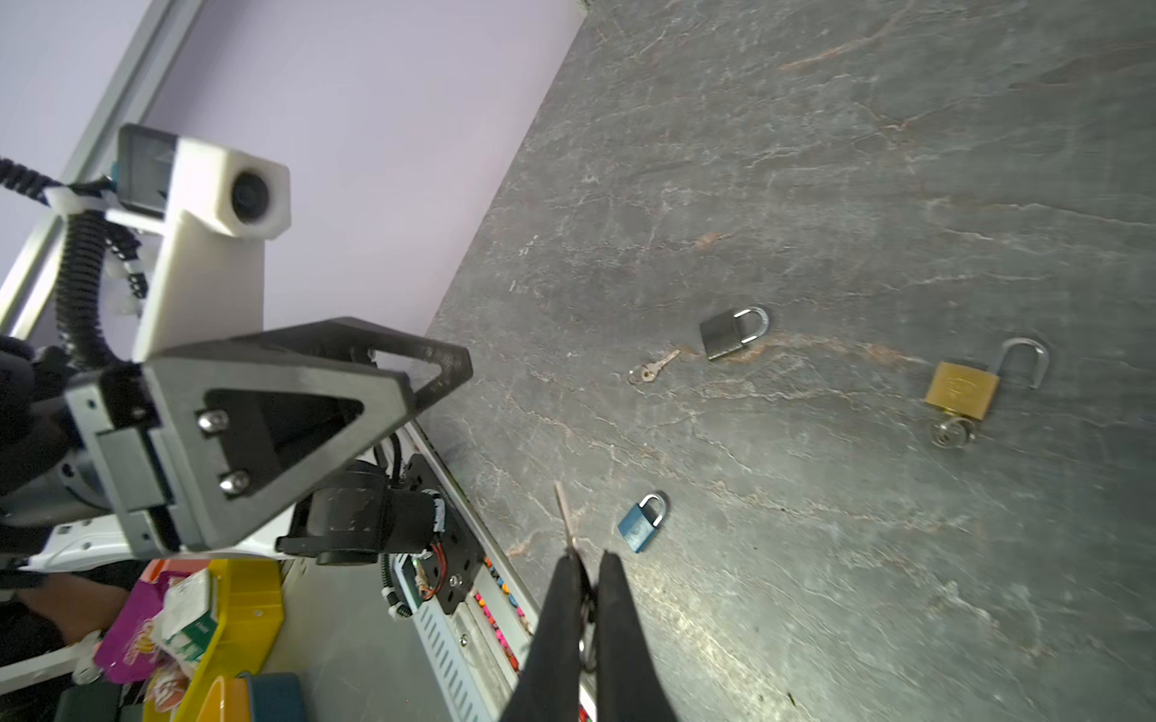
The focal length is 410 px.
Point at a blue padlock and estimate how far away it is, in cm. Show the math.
Location: (639, 528)
Endpoints: (625, 542), (666, 496)
Size in pixels = sqrt((666 - 625)^2 + (542 - 496)^2) = 62 px
True size ≈ 4.6 cm
Distance = focal length * true size / size in pixels = 410 * 4.6 / 62 = 30.4 cm
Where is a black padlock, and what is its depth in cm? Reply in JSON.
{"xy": [726, 334], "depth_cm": 31.5}
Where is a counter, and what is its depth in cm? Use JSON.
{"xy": [876, 157], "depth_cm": 29.8}
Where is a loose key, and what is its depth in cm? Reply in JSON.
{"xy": [651, 372], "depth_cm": 36.2}
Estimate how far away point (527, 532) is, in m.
0.40
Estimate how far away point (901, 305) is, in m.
0.26
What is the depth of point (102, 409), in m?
0.13
